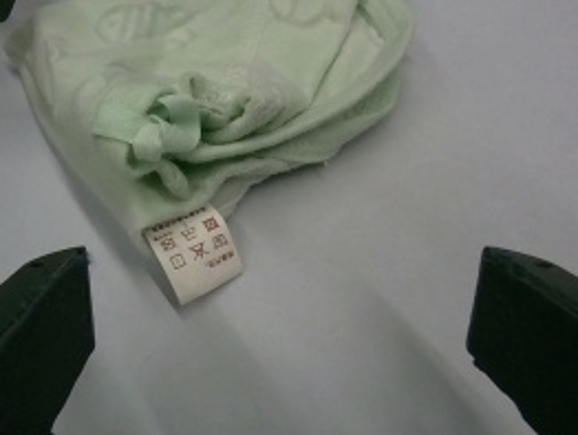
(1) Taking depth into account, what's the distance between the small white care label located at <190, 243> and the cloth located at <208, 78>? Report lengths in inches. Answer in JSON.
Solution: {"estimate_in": 2.0}
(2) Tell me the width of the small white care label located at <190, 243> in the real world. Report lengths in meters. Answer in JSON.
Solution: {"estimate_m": 0.020}
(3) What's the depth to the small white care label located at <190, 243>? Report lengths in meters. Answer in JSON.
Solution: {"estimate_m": 0.127}
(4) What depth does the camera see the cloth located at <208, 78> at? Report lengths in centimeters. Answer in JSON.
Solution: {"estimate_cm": 14.1}
